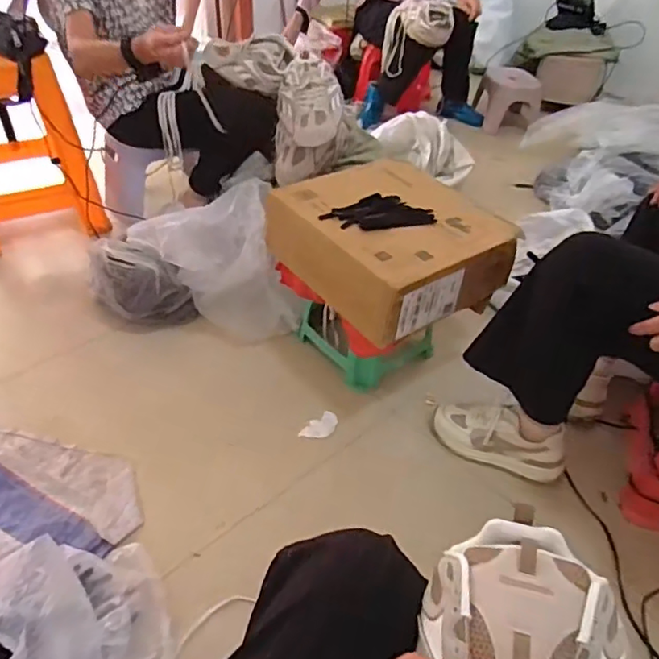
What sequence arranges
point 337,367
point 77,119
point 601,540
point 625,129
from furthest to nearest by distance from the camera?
point 625,129
point 77,119
point 337,367
point 601,540

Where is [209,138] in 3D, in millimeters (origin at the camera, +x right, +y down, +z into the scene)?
(-351, -555, 1607)

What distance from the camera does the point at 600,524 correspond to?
3.349 feet

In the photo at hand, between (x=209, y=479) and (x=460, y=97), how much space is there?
2094 mm

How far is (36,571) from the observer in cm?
73.3

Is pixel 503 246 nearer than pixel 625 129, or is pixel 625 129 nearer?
pixel 503 246

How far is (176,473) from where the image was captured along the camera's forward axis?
104.1cm

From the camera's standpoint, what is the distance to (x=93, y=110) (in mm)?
1497

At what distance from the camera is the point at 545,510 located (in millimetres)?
1018

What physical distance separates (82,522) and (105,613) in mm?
225

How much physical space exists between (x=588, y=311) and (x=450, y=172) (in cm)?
118.7

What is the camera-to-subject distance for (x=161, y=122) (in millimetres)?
1488

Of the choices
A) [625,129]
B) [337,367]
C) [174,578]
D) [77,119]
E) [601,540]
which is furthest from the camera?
[625,129]

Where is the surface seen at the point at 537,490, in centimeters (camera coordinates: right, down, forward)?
(39.7, 30.7, 107.0)

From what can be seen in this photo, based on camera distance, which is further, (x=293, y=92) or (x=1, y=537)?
(x=293, y=92)

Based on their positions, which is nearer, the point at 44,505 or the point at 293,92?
the point at 44,505

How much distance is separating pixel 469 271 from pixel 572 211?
87.9 centimetres

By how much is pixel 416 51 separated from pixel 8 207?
1655mm

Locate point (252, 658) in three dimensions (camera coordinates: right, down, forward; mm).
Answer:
(-57, 242, 406)

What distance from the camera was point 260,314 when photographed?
131.8cm

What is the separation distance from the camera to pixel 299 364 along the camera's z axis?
127.5cm

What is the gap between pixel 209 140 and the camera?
1611 millimetres

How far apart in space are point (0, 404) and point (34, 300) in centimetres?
38.5
